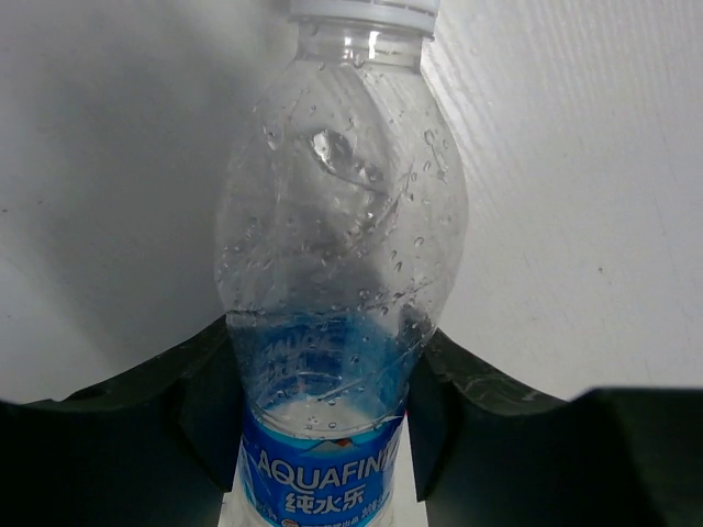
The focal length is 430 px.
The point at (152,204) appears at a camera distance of 13.4 cm.
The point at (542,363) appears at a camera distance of 19.4 cm.
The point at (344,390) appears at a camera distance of 9.8 cm.
